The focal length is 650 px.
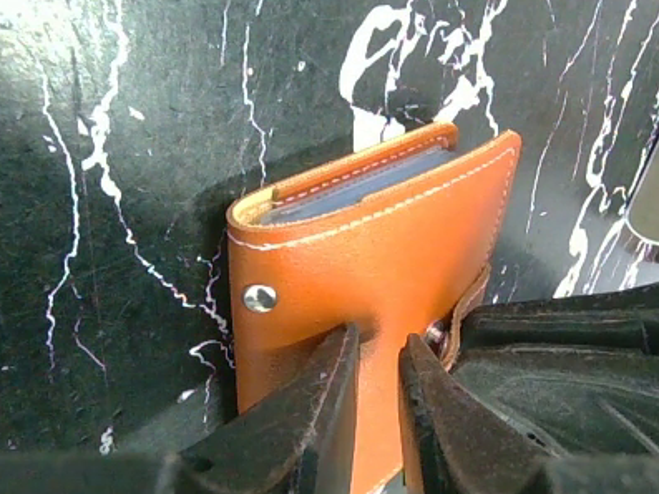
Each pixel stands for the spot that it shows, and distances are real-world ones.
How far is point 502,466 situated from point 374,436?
107 mm

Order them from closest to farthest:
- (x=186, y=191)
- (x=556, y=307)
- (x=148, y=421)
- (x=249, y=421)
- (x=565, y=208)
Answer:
(x=249, y=421) → (x=186, y=191) → (x=148, y=421) → (x=556, y=307) → (x=565, y=208)

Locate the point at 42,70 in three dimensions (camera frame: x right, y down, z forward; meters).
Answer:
(-0.038, -0.024, 0.090)

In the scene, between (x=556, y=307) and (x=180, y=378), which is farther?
(x=556, y=307)

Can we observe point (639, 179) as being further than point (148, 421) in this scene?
Yes

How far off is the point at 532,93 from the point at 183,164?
0.12m

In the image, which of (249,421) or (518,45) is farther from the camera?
(518,45)

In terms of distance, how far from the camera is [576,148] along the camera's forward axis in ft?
0.75

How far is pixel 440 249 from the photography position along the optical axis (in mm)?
153

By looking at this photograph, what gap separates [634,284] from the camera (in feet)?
1.30

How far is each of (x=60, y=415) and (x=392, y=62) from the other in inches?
3.73

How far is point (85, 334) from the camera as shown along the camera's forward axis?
0.379 feet

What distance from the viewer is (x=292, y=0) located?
0.11 m

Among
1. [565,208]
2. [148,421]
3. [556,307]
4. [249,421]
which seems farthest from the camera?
[565,208]

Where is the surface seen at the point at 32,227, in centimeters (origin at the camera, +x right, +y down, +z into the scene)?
(-4.4, -0.3, 9.9)

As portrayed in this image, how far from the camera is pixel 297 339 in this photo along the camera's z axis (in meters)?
0.14

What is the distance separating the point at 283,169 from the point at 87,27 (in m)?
0.05

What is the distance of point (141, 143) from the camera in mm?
106

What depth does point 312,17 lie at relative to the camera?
11.8 cm

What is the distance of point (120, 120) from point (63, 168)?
0.036ft

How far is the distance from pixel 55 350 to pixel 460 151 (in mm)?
111

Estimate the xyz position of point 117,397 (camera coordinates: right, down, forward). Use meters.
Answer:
(-0.041, 0.029, 0.128)

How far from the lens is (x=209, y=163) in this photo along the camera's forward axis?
11.7cm
